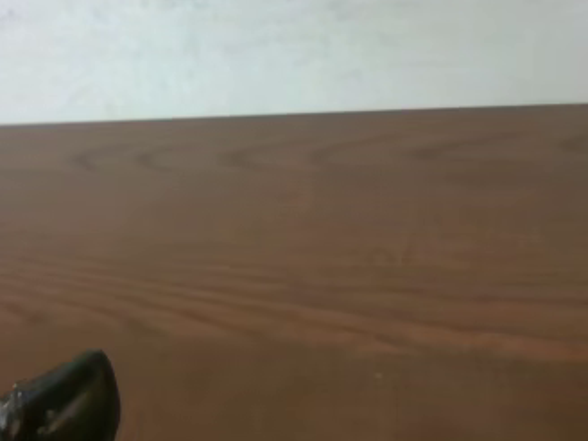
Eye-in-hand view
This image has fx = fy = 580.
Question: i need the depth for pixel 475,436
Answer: 27.5 centimetres

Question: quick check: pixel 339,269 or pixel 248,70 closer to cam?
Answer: pixel 339,269

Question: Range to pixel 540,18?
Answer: 51.9 centimetres

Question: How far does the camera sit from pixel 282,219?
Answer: 48.9 centimetres

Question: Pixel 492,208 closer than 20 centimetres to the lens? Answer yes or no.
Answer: no

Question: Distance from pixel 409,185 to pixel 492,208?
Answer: 8.1 centimetres

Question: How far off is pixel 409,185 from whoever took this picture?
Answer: 48.8 centimetres

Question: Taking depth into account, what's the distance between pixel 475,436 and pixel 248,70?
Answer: 50.4 centimetres

